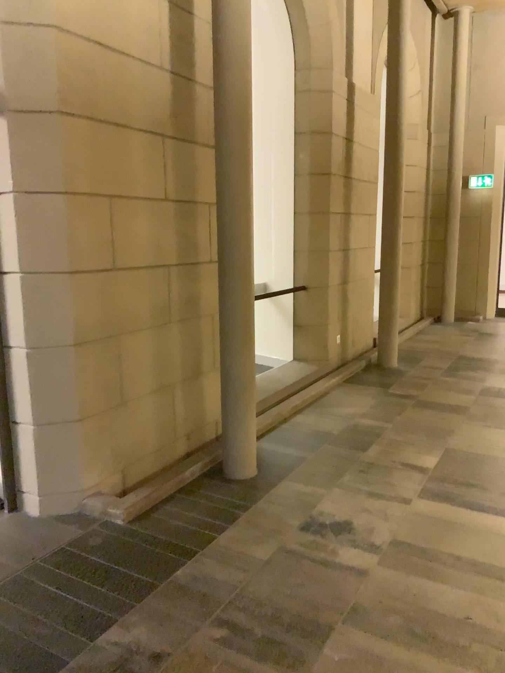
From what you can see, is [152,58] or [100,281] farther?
[152,58]

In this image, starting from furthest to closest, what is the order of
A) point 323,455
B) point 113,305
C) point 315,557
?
1. point 323,455
2. point 113,305
3. point 315,557

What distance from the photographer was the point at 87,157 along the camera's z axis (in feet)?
9.65

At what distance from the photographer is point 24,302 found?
2861 millimetres

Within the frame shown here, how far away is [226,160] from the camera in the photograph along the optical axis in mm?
3146

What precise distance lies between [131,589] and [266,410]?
2.28 m

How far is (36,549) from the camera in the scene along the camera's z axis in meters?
2.67

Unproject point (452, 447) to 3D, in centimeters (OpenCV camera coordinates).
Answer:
(140, 82, 391)

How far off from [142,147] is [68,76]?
599 mm

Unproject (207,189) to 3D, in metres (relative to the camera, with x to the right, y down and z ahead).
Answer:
(-0.29, -0.92, 3.69)

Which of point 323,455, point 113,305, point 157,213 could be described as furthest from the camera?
point 323,455

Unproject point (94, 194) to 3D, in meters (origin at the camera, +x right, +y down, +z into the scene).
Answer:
(-0.84, -0.72, 3.01)

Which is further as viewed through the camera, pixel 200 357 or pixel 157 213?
pixel 200 357

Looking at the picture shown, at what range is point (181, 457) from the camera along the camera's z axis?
3.79m

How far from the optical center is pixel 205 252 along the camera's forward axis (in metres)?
3.76

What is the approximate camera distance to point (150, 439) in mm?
3576

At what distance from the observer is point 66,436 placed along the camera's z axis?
9.95 ft

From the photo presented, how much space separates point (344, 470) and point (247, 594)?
1368 mm

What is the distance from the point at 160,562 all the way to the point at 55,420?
952mm

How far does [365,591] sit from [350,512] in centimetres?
66

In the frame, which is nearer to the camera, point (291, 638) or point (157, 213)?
point (291, 638)

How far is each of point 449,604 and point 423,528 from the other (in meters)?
0.58

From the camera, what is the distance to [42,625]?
2.16 m
